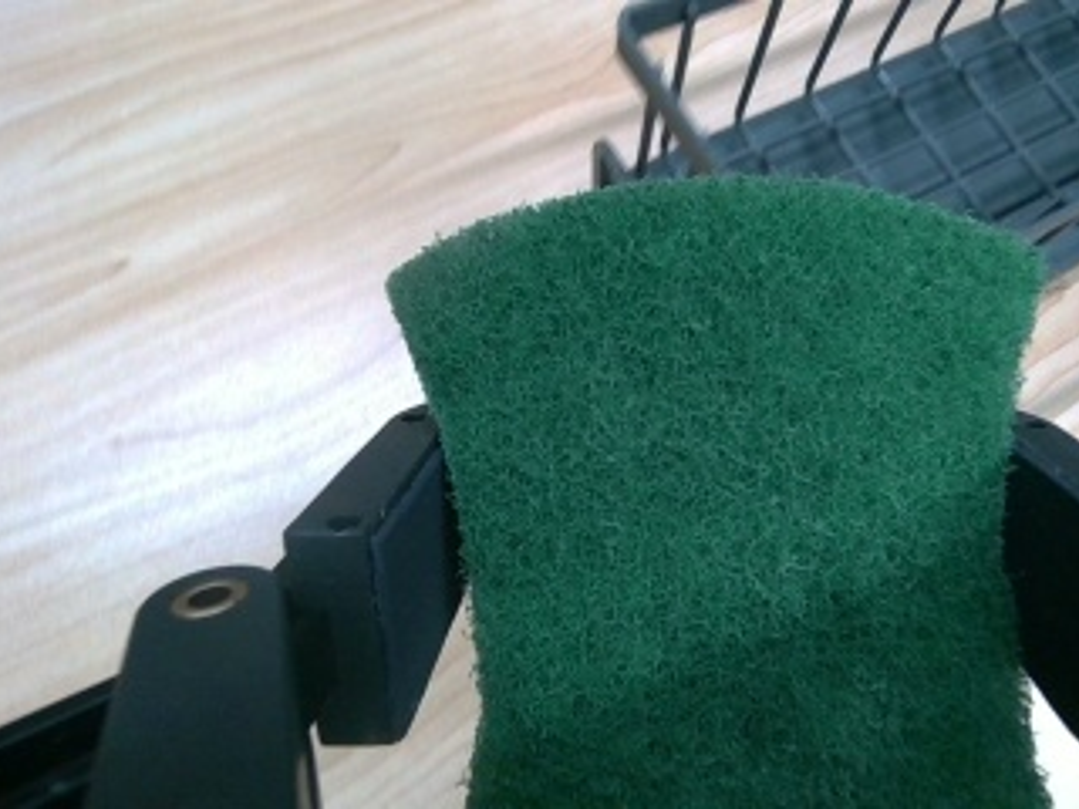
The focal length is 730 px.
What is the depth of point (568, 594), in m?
0.075
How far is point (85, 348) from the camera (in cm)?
23.3
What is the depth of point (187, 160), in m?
0.255
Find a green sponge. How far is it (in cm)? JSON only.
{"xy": [716, 352], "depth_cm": 7.3}
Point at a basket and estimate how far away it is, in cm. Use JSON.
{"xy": [1053, 116], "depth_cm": 27.9}
